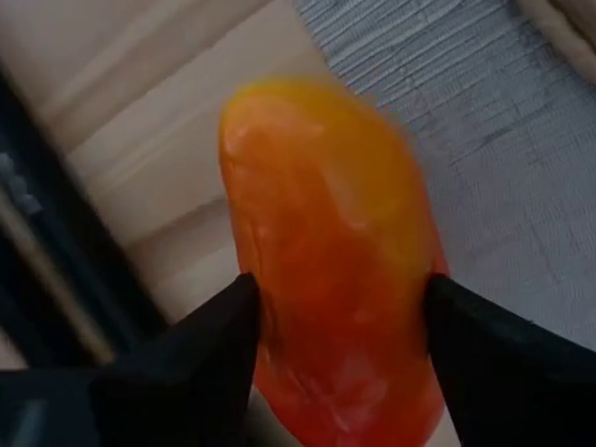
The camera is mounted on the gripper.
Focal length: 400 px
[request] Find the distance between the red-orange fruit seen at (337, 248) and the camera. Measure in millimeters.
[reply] 94 mm
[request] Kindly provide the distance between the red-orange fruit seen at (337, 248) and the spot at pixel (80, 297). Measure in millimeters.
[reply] 152 mm
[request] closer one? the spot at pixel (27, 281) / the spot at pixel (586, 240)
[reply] the spot at pixel (586, 240)
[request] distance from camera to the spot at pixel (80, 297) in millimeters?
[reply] 191 mm
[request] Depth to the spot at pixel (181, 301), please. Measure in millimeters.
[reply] 195 mm
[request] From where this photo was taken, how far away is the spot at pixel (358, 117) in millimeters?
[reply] 96 mm
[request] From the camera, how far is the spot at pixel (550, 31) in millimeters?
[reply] 114 mm
